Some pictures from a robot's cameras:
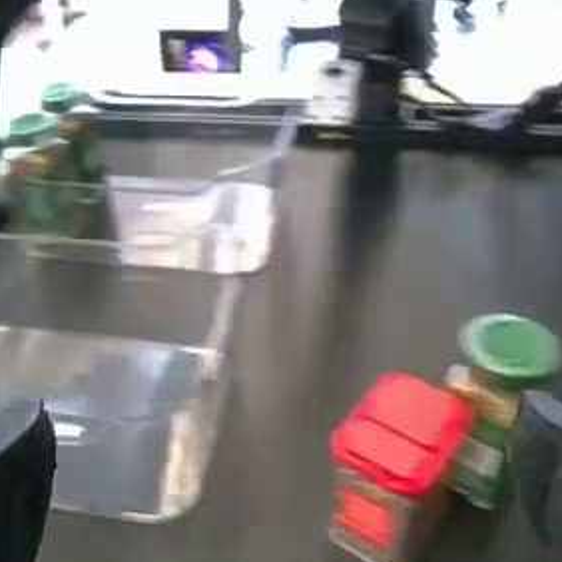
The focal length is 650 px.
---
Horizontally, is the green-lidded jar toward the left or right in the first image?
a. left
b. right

b. right

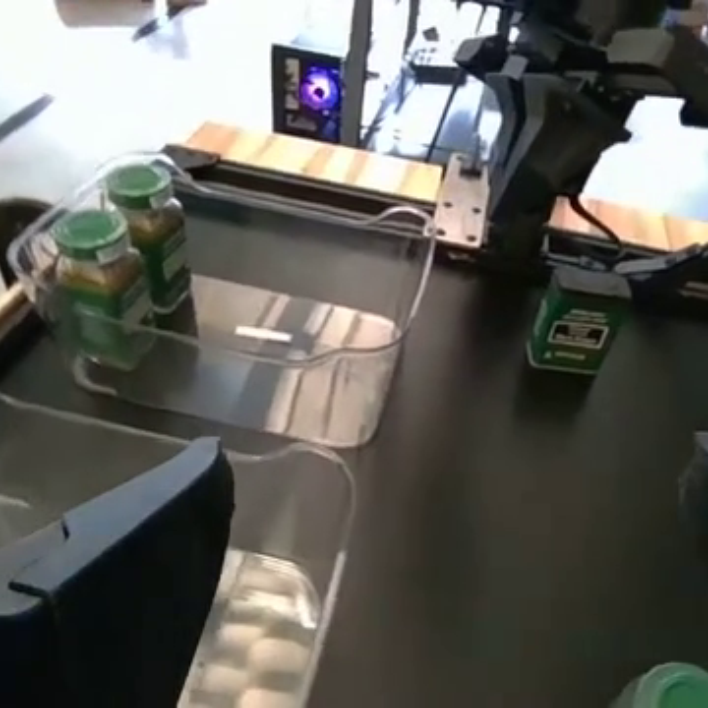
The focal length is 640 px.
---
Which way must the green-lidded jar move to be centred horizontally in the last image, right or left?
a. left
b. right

b. right

